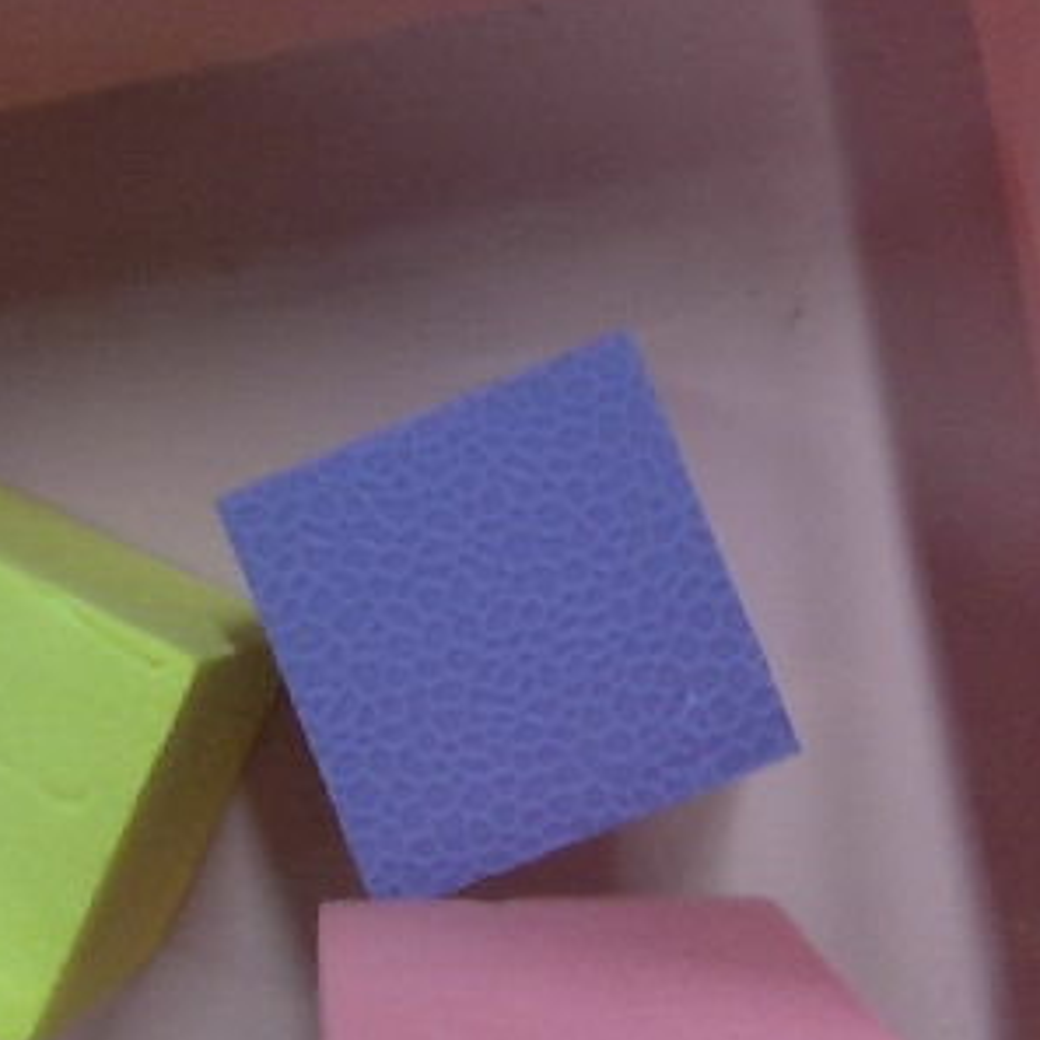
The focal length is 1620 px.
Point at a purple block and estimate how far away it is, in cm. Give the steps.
Location: (523, 663)
Opposite edges: (420, 417), (591, 835)
Apparent span = sqrt((591 - 420)^2 + (835 - 417)^2) = 452 px
Physical span: about 6.0 cm
Distance = focal length * physical span / apparent span = 1620 * 6.0 / 452 = 21.5 cm
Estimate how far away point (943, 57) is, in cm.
27.0
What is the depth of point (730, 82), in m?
0.273
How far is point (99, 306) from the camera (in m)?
0.284
